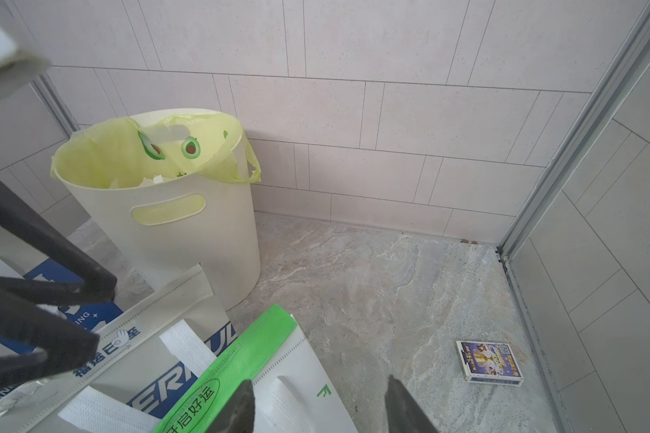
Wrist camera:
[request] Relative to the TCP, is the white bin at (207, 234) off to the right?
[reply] No
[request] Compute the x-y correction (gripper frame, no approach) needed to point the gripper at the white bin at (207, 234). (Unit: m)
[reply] 0.174 m to the left; 0.082 m down
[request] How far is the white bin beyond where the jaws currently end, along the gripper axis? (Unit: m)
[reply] About 0.300 m
